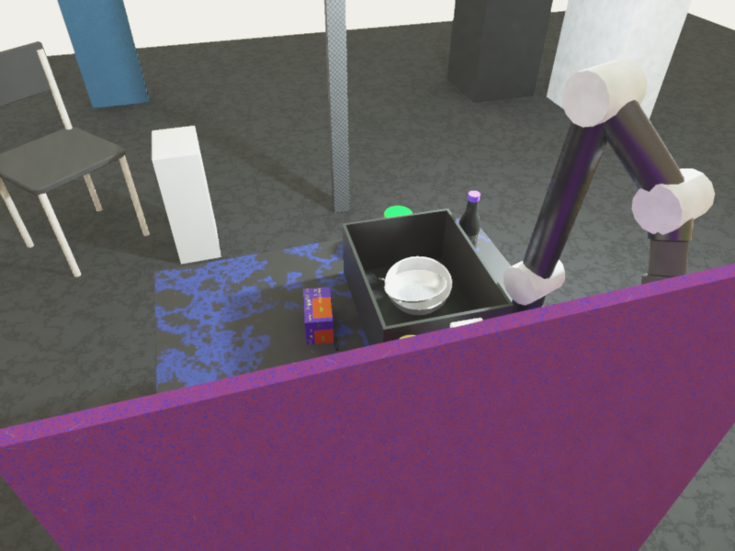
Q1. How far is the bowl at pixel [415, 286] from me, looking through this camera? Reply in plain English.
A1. The camera is separated from the bowl at pixel [415, 286] by 1.40 metres.

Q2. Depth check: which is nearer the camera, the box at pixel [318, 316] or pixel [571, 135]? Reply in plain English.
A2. Of the box at pixel [318, 316] and pixel [571, 135], the lower depth value goes to pixel [571, 135].

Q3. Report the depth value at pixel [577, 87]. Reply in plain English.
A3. The estimated depth of pixel [577, 87] from the camera is 0.94 metres.

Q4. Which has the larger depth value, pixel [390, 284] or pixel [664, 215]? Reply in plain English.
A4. Looking at pixel [390, 284] and pixel [664, 215], the one further back is pixel [390, 284].

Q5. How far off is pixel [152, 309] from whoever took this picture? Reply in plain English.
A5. The camera sees pixel [152, 309] at a depth of 2.30 metres.

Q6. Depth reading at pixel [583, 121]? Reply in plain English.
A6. Looking through the camera, pixel [583, 121] is about 0.95 metres away.

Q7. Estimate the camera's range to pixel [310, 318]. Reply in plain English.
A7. Judging by eye, pixel [310, 318] is 1.30 metres from the camera.

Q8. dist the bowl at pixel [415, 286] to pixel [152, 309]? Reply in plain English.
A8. Between the bowl at pixel [415, 286] and pixel [152, 309], the distance is 1.37 metres.

